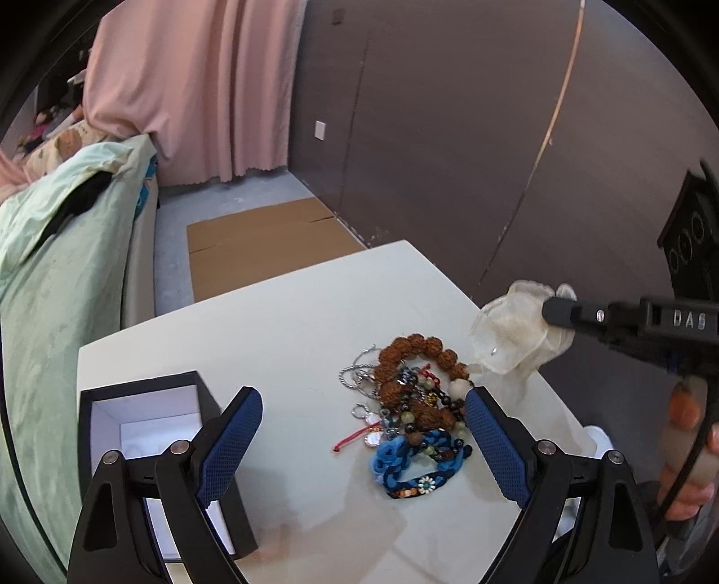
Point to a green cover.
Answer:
(50, 270)

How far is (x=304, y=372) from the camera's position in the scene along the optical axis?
0.227m

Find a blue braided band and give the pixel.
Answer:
(418,463)

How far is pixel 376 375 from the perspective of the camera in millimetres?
209

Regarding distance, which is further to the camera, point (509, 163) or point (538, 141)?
point (509, 163)

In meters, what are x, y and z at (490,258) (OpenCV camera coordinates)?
(0.328, -0.136, 0.642)

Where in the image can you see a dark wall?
[450,135]

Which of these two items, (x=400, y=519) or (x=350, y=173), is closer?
(x=400, y=519)

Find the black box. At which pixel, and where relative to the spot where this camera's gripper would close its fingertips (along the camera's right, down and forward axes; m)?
(143, 422), offset (-0.177, 0.054, 0.029)

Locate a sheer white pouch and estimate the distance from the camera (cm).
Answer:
(512,334), 16.1 cm

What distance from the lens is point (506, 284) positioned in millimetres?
623

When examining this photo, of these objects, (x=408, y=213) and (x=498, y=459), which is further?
(x=408, y=213)

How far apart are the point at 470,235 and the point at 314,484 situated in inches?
26.93

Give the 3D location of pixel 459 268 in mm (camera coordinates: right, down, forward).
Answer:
(276, -125, 746)

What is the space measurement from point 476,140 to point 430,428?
0.660 metres

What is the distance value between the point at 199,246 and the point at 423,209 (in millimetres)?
892

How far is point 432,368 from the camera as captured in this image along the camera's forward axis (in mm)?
247

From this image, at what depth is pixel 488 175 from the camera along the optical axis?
22.00 inches

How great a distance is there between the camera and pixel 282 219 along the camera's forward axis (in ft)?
3.887

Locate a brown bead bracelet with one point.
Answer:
(418,351)

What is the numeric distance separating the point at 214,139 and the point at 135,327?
4.594ft

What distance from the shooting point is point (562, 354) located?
1.718 ft

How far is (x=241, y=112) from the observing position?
1.063 meters
